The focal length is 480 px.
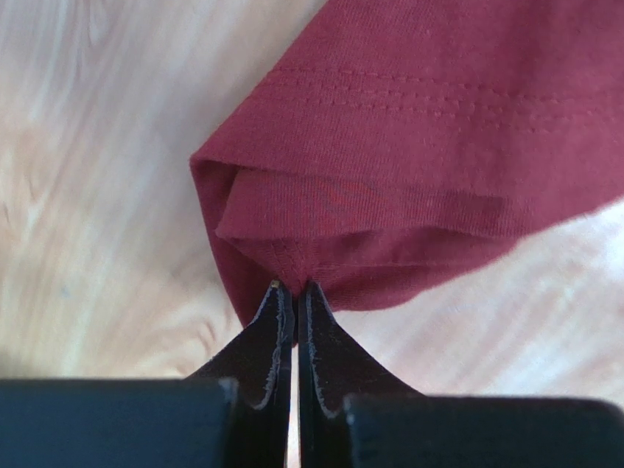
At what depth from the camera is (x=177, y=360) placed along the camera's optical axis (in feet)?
0.58

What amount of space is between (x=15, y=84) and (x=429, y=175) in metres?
0.12

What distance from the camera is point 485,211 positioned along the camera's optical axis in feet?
0.42

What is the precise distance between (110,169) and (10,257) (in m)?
0.05

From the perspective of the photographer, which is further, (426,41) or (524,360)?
(524,360)

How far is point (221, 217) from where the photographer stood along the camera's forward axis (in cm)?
13.8

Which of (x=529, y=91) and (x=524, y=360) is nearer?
(x=529, y=91)

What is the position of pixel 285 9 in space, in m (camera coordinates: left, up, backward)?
(0.006, 0.053, -0.114)

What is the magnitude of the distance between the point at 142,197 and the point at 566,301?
0.439 feet

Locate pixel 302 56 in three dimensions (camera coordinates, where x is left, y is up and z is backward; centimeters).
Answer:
(0.2, 4.3, -11.6)

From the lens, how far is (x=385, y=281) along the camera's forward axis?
0.14 metres

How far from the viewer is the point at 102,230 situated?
150 mm

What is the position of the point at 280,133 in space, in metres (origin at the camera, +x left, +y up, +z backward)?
(0.008, 0.026, -0.122)

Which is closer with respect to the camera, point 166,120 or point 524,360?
point 166,120

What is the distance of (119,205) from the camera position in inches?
5.69

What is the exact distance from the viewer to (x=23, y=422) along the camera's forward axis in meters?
0.03

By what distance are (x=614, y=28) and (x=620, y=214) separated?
51 mm

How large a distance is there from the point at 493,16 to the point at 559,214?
55 millimetres

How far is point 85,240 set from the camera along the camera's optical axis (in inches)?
5.98

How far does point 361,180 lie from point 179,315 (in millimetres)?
82

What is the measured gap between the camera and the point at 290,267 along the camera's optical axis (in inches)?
5.42
